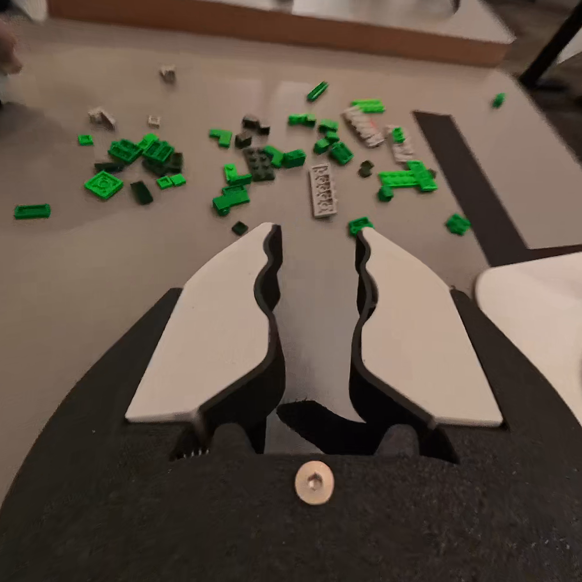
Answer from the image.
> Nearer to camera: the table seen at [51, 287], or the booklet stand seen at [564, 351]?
table
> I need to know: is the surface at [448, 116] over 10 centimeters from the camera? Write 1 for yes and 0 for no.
1
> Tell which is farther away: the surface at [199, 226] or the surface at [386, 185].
surface at [386, 185]
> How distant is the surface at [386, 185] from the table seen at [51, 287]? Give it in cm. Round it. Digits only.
24
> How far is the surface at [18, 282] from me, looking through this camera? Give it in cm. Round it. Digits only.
19
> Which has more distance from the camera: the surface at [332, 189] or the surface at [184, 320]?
surface at [332, 189]
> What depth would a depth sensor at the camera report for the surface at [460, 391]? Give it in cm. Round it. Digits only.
7
